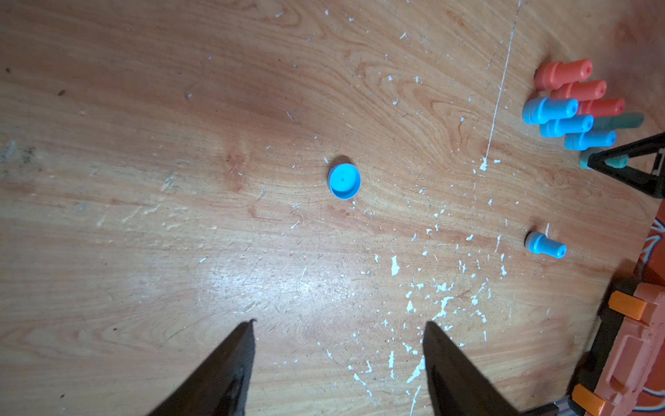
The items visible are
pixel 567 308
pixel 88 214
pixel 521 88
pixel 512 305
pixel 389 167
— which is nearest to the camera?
pixel 88 214

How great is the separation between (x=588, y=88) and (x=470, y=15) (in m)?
0.156

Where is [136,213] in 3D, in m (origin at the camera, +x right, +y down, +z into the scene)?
(-0.122, 0.007, 0.141)

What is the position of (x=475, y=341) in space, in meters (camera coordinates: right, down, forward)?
(0.186, 0.175, 0.310)

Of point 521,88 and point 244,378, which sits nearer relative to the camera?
point 244,378

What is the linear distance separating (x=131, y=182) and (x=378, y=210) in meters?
0.175

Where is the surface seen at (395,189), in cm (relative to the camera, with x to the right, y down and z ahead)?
(5.3, -1.0, 21.1)

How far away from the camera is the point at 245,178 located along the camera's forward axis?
0.161 metres

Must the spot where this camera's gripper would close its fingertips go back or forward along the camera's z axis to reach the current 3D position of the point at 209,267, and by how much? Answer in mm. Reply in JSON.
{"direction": "forward", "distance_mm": 68}

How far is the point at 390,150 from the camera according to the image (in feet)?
0.660

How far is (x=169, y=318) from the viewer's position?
16.0 centimetres

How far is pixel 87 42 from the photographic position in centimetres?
11.9

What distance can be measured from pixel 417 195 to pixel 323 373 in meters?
0.183

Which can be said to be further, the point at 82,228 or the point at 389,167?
the point at 389,167

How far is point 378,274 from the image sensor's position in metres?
0.223

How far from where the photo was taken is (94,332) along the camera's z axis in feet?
0.476

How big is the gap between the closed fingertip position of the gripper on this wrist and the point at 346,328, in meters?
0.141

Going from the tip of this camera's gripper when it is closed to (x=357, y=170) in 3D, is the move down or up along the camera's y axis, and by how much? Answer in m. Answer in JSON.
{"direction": "up", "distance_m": 0.074}

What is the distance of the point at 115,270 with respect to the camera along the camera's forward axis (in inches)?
5.63

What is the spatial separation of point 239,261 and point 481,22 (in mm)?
283

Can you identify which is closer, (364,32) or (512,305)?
(364,32)

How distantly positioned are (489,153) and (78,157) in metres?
0.329

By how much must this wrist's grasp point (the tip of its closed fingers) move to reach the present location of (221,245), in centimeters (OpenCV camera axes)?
(-8.1, -2.2, 6.9)

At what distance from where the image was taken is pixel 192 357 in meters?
0.171

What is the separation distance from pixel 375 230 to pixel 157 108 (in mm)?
177

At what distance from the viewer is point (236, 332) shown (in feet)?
0.282

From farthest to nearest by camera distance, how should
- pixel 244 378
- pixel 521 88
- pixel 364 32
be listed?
pixel 521 88 → pixel 364 32 → pixel 244 378
